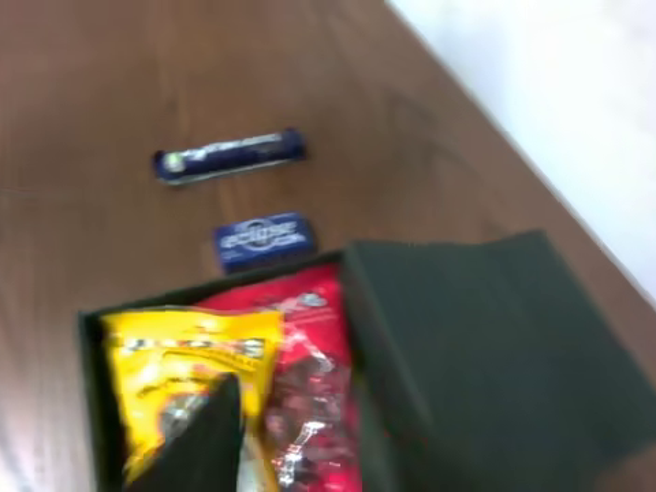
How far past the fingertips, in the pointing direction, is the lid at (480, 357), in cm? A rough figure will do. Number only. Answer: 20
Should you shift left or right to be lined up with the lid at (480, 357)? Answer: right
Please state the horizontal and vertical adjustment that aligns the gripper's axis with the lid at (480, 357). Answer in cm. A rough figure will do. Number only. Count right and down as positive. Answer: [14, 14]
